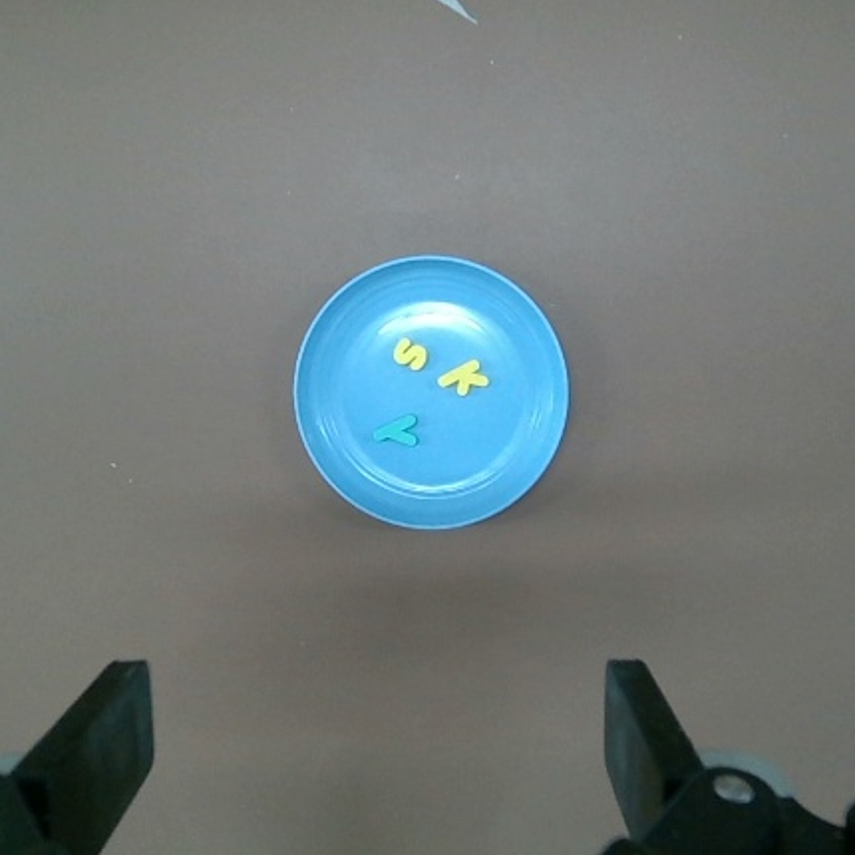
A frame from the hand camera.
tcp to the blue plate at pixel (x=430, y=368) along the approach axis, how far
Measure in cm.
Roughly 41.0 centimetres.
Up or down, and how much, to bring the fingers in line with the blue plate at pixel (x=430, y=368) in the wrist camera picture in cm?
Up by 3.9 centimetres.
Sideways move to line up with the blue plate at pixel (x=430, y=368), please. Measure in cm.
Right by 1.0 centimetres.
